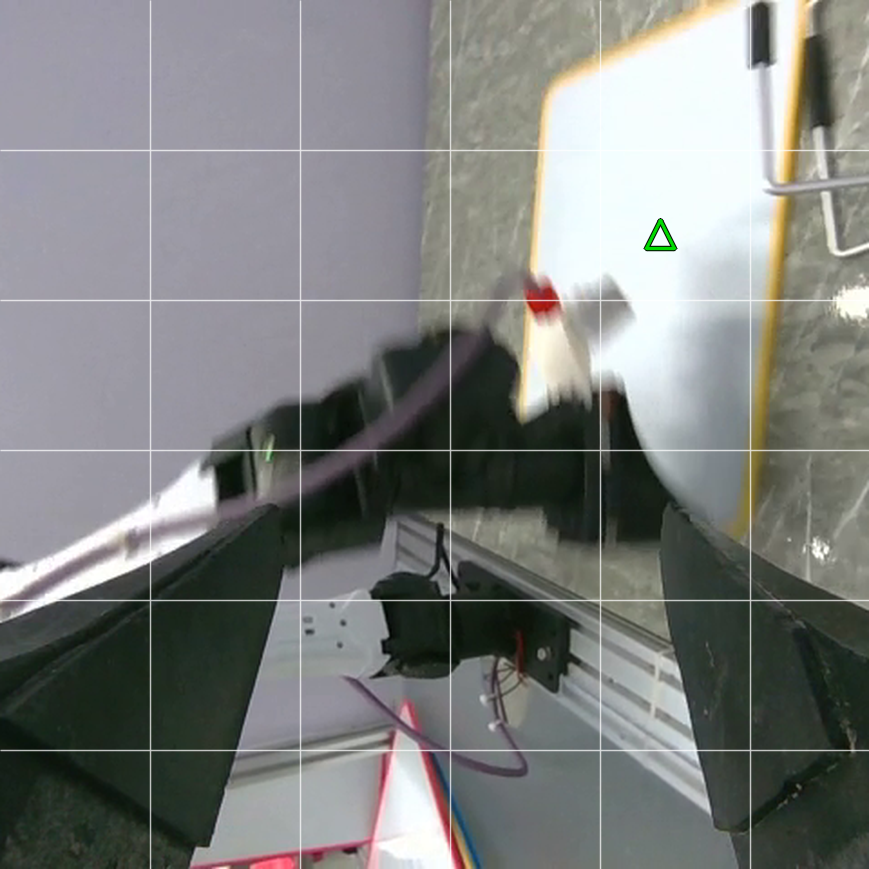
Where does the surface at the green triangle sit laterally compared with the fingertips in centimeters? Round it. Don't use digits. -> Right twelve centimetres
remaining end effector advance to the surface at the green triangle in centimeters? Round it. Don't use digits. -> Thirty-six centimetres
